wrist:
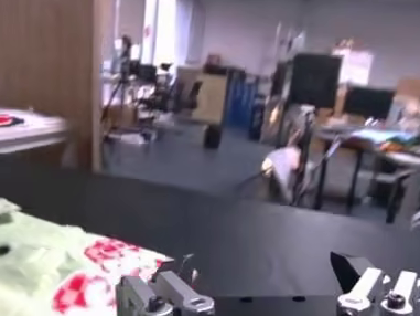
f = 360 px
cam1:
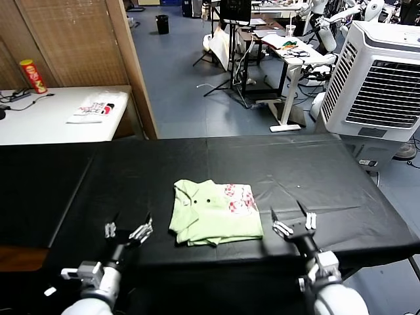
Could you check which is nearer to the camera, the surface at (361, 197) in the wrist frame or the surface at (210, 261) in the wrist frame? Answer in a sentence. Of the two, the surface at (361, 197) in the wrist frame and the surface at (210, 261) in the wrist frame, the one nearest the camera is the surface at (210, 261) in the wrist frame.
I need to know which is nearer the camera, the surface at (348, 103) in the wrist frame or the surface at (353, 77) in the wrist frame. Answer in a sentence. Weighing the surface at (348, 103) in the wrist frame against the surface at (353, 77) in the wrist frame for camera distance, the nearer is the surface at (348, 103) in the wrist frame.
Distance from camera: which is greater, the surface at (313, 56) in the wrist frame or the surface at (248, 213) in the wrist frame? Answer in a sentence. Measured from the camera, the farther of the surface at (313, 56) in the wrist frame and the surface at (248, 213) in the wrist frame is the surface at (313, 56) in the wrist frame.
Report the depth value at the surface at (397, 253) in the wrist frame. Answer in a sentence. Looking through the camera, the surface at (397, 253) in the wrist frame is about 1.6 feet away.
